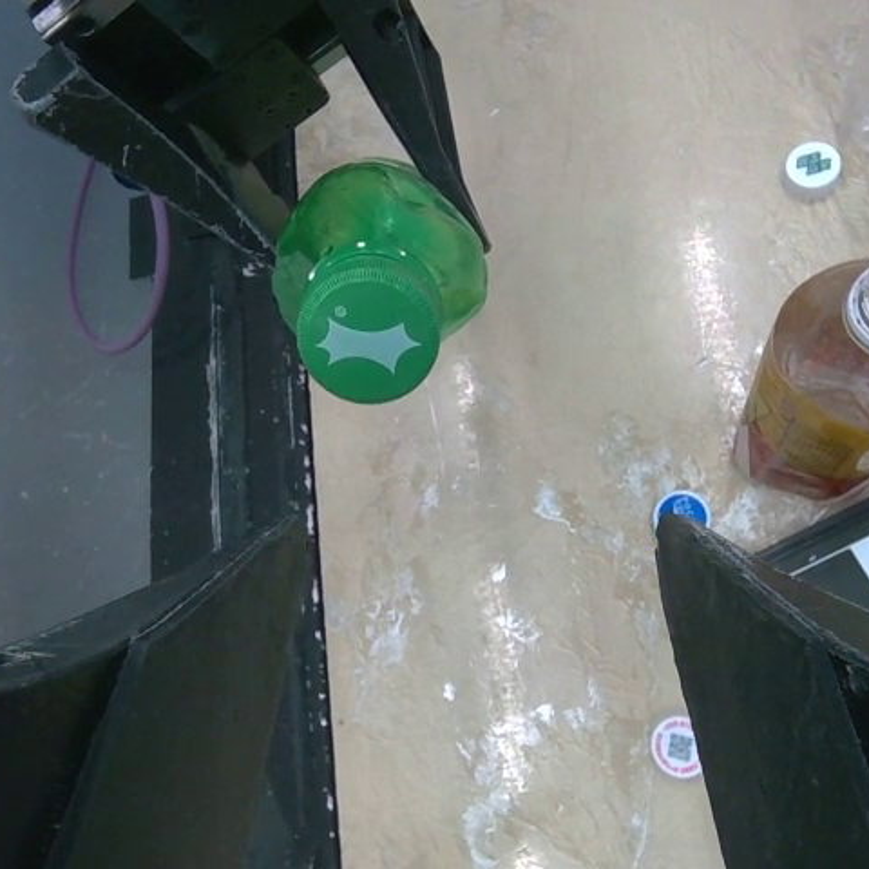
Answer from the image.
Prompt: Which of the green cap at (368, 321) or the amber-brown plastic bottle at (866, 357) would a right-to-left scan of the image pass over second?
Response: the green cap

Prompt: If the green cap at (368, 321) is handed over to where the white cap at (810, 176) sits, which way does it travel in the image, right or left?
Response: right

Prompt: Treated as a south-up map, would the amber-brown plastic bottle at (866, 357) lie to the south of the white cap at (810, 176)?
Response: no

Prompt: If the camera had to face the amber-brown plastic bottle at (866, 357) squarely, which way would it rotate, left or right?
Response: right

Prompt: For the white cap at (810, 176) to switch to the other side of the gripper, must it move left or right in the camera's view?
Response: left

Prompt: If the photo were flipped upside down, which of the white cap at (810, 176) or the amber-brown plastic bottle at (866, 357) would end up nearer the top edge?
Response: the amber-brown plastic bottle

